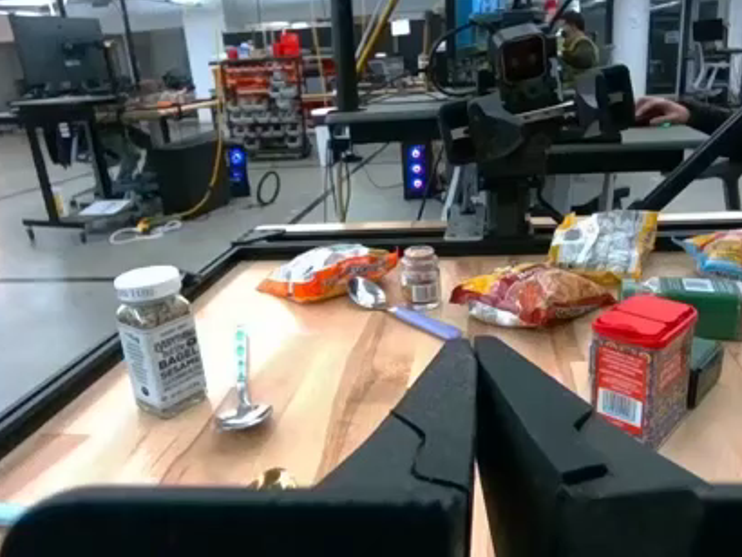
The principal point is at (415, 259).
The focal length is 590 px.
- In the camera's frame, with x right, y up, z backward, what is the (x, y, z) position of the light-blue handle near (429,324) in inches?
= (0.5, -2.5, -22.2)
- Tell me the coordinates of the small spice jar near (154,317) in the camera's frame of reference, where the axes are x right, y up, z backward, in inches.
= (-7.5, -1.7, -16.8)
